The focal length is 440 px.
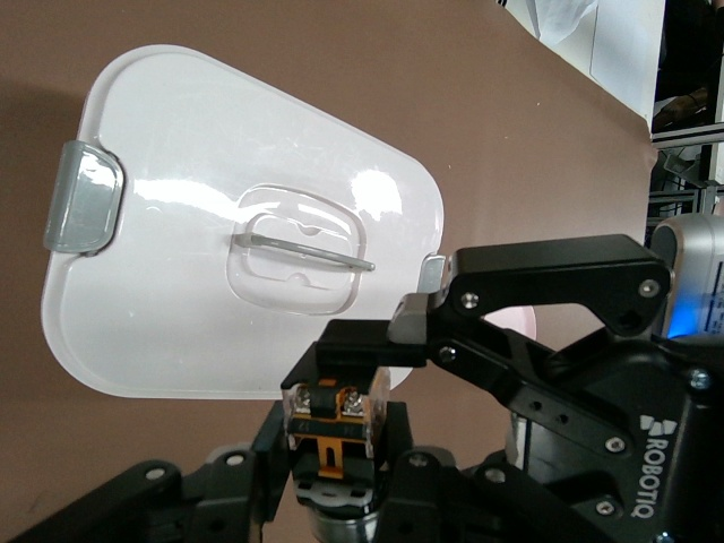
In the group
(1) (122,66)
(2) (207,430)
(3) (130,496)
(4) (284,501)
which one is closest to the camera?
(3) (130,496)

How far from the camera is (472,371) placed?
14.1 cm

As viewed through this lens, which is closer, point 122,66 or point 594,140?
point 122,66

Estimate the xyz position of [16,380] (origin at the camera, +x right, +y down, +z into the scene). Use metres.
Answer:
(-0.293, 0.088, 0.365)

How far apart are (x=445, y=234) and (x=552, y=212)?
336 millimetres

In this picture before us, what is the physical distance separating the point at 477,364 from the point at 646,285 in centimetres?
5.3

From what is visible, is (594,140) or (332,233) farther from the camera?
(594,140)

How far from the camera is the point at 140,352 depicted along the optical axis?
0.924 feet

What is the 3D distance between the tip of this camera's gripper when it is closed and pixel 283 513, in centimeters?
44.2

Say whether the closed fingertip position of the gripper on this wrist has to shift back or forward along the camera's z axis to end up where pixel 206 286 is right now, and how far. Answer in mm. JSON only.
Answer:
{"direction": "forward", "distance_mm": 141}

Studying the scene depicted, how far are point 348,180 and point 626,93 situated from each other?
41.62 inches

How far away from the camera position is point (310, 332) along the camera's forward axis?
0.365m

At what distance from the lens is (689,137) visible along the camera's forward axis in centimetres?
122.3

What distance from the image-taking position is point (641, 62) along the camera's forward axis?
1.147 m

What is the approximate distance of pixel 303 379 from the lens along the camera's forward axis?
0.132 m

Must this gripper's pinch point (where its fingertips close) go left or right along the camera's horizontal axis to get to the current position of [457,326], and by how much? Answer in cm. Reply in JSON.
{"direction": "right", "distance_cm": 4.0}

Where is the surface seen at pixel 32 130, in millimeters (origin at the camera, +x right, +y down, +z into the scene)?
(-276, -121, 360)

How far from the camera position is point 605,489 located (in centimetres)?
13.1

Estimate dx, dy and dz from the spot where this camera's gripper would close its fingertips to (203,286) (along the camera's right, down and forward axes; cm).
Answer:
(-10.3, -5.5, 14.0)

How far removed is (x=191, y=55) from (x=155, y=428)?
34.7cm

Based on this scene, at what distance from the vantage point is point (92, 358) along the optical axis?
264 millimetres

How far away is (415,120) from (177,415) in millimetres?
492

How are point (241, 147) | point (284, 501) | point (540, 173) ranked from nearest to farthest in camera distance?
point (241, 147)
point (284, 501)
point (540, 173)

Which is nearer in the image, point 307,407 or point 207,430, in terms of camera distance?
point 307,407

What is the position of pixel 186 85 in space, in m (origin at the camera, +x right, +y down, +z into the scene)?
(-0.118, -0.126, 0.287)

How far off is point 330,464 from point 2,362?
36.9cm

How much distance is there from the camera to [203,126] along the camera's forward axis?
296 millimetres
